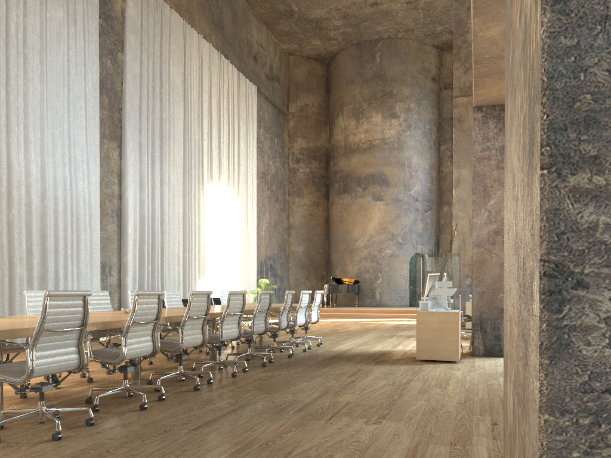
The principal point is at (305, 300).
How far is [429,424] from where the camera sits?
3.99 meters

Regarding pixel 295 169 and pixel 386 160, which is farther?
pixel 295 169

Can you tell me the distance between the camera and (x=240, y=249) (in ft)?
59.8

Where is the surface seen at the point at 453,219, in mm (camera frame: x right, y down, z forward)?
(4211, -2276, 14891)

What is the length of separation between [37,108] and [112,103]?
2.50m

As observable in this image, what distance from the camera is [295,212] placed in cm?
2359

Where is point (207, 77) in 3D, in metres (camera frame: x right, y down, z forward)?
(-3.00, -6.84, 16.10)

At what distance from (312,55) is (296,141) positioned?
153 inches

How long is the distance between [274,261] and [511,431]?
2067 cm

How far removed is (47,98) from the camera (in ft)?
33.1

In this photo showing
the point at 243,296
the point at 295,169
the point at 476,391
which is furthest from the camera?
the point at 295,169

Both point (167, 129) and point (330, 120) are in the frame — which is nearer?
point (167, 129)

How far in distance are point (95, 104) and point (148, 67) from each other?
2.47 meters

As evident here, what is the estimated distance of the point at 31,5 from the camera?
9.73 m

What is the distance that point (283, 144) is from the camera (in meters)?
22.9

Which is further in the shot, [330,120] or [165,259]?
[330,120]

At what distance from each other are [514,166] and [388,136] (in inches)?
857

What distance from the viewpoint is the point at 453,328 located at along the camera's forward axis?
289 inches

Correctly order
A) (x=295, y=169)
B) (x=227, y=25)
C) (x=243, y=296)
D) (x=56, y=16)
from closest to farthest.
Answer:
(x=243, y=296)
(x=56, y=16)
(x=227, y=25)
(x=295, y=169)

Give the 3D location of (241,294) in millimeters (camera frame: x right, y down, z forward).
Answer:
(-787, -68, 6432)

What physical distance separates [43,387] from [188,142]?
12463 millimetres

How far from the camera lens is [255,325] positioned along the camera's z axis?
7084 mm

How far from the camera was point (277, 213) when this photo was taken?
72.9ft
